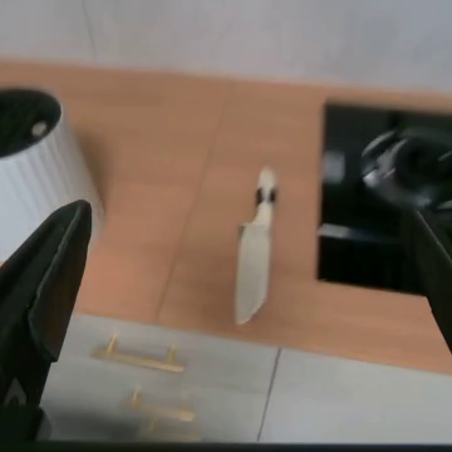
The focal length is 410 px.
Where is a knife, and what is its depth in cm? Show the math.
Location: (254, 249)
Opposite edges: (238, 244), (270, 247)
Span in the image = sqrt((270 - 238)^2 + (247 - 244)^2) = 32 px
True span ≈ 4.1 cm
Distance from the camera = focal length * true span / span in the image = 410 * 4.1 / 32 = 52.5 cm
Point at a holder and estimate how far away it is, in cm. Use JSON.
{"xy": [18, 163], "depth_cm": 40.1}
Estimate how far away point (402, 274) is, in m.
0.518
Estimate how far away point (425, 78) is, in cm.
77.3
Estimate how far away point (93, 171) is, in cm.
65.7
